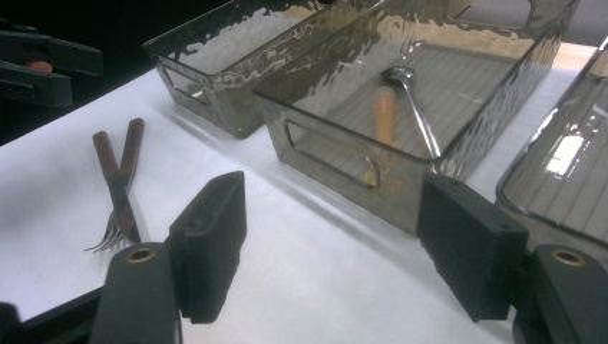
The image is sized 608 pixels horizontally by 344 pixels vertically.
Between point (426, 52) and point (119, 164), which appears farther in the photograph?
point (426, 52)

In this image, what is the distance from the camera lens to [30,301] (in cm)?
23.7

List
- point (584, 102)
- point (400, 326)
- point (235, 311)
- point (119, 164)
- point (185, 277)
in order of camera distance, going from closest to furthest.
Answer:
point (185, 277) < point (400, 326) < point (235, 311) < point (584, 102) < point (119, 164)

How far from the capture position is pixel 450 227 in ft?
0.271

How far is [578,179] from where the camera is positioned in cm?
22.0

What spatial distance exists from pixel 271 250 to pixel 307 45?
0.726 ft

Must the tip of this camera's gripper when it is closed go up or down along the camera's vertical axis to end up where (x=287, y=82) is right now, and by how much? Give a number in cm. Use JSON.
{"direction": "up", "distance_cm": 8.3}

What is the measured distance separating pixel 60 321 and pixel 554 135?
0.897 feet

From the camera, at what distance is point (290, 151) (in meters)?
0.262

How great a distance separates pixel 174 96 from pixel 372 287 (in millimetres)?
326

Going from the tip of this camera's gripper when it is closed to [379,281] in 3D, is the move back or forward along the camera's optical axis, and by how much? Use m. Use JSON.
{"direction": "forward", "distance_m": 0.086}

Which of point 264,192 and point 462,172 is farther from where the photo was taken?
point 264,192

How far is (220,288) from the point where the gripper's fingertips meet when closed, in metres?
0.052

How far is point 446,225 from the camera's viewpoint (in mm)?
85

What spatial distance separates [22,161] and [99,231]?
0.201 metres

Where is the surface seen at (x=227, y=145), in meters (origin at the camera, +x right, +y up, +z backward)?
(-0.079, 0.028, -0.325)

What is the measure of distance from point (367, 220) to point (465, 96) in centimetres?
17.3

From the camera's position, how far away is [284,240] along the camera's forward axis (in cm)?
23.3

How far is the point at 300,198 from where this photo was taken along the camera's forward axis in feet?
0.844

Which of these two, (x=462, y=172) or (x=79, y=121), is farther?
(x=79, y=121)

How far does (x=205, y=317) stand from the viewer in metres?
0.071

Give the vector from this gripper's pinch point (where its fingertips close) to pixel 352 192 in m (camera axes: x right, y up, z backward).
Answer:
(0.027, -0.009, -0.120)

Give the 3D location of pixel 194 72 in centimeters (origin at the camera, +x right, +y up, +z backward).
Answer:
(-10.2, 9.3, -28.9)

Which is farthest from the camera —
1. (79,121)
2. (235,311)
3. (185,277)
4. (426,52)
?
(79,121)

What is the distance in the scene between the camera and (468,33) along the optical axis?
1.155 ft

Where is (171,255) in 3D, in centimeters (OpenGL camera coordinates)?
(-2.8, -1.8, -6.6)

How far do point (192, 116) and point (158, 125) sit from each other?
0.144ft
